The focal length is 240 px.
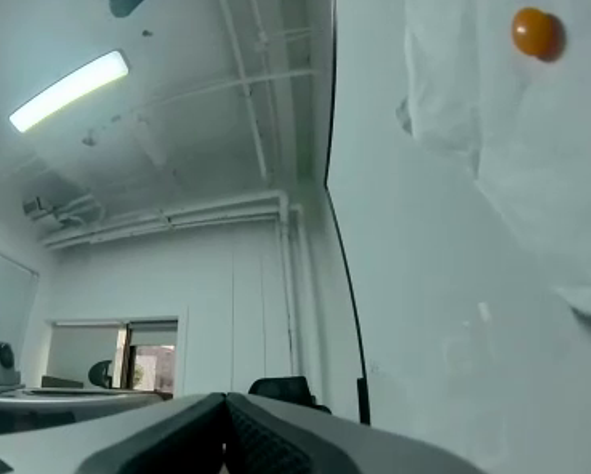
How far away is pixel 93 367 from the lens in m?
1.07

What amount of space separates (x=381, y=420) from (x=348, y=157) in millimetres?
537

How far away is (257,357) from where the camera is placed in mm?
1959

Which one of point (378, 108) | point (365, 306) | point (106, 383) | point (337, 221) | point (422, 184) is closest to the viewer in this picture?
point (422, 184)

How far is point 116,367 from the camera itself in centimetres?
196.4

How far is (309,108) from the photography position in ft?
7.79

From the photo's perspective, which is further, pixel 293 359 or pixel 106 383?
pixel 293 359

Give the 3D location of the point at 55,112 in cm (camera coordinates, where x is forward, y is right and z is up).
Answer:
(163.9, -235.3, 145.8)

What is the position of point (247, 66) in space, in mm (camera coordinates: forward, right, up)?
(1998, -348, 1559)

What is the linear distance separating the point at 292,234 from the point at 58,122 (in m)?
2.88

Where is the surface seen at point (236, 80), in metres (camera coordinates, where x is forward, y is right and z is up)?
(1.580, -0.359, 1.124)

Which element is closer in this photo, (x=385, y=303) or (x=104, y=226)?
(x=385, y=303)

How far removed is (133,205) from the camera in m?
2.75

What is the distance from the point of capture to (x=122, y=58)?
44.91 inches

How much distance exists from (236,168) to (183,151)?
2.200 ft

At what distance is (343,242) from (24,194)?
413.9 cm

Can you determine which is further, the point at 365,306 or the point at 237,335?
the point at 237,335

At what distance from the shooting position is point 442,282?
0.871 ft

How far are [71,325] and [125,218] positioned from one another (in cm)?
174.1

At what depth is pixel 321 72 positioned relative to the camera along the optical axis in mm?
1655

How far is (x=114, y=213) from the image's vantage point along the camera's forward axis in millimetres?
2642

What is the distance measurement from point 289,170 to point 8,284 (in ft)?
12.77

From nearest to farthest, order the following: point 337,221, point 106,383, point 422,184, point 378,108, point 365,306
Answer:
point 422,184
point 378,108
point 365,306
point 337,221
point 106,383
